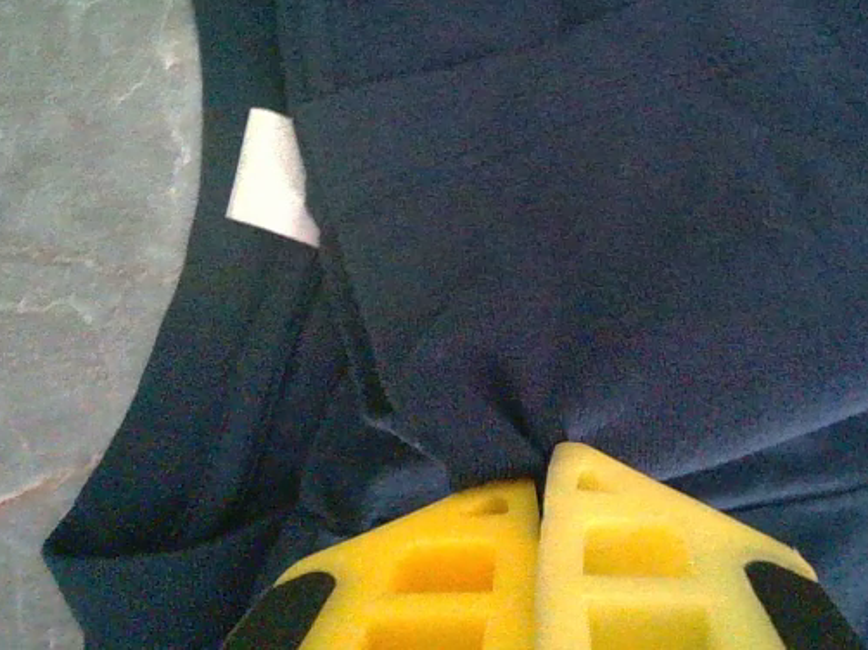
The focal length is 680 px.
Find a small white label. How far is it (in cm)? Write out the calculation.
Position in the image: (270, 182)
Endpoints: (271, 231), (294, 133)
Apparent size = √((294 - 271)² + (231 - 133)²) = 101 px
True size ≈ 2.2 cm
Depth = focal length × true size / apparent size = 680 × 2.2 / 101 = 14.8 cm
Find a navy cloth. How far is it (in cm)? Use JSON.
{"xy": [697, 121], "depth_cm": 15.3}
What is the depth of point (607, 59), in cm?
15.6
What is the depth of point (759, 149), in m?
0.152
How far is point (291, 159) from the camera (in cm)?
15.1
